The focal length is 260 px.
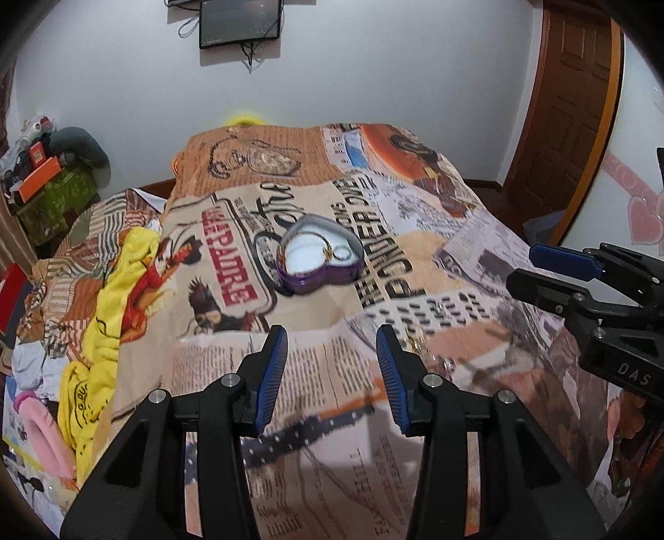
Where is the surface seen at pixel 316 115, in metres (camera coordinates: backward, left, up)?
(-1.248, 0.091, 0.854)

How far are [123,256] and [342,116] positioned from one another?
1330 mm

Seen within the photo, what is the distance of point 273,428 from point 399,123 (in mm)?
1667

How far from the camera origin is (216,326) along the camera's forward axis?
233 mm

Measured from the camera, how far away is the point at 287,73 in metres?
1.029

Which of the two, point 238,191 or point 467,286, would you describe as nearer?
point 467,286

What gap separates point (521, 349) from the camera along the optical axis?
7.11 inches

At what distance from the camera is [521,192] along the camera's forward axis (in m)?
1.641

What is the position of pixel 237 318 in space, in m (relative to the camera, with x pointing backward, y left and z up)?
(-0.247, 0.098, -0.052)

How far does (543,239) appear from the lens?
3.988 ft

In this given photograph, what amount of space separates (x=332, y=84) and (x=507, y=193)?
1.721m

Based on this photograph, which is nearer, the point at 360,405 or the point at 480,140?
the point at 360,405

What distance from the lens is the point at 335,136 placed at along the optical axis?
739 mm

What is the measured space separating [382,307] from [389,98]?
58.43 inches

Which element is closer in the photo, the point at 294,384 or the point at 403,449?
the point at 403,449

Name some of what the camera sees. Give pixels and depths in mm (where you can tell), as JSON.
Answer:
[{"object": "printed bedspread", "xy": [324, 478], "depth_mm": 128}, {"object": "yellow cloth", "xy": [106, 316]}, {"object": "purple heart-shaped box", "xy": [318, 260], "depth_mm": 291}, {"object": "ring", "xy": [342, 254]}]

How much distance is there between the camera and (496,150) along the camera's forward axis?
1.670 metres

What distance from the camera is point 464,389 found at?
167 mm
